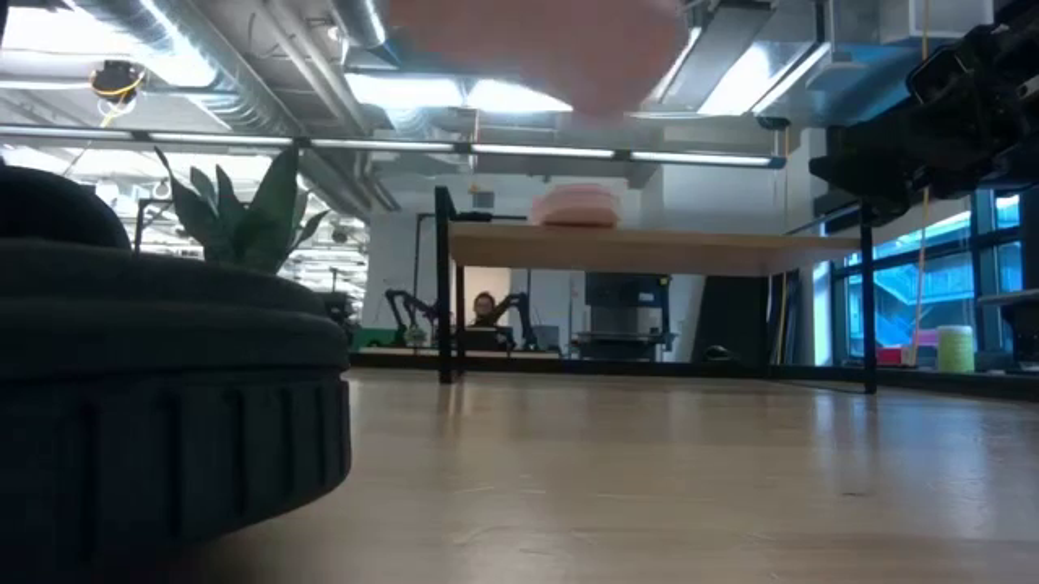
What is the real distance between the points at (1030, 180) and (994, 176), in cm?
3.5
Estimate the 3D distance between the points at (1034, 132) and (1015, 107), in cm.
3.2
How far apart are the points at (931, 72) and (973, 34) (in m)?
0.032
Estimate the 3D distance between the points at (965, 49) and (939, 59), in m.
0.017
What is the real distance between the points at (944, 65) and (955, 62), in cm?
0.9
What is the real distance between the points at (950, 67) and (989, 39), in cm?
2.7
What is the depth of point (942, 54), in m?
0.386
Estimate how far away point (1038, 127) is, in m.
0.299
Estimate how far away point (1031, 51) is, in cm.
31.5
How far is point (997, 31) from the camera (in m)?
0.355
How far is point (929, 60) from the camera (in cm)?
39.8
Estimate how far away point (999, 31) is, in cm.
35.5
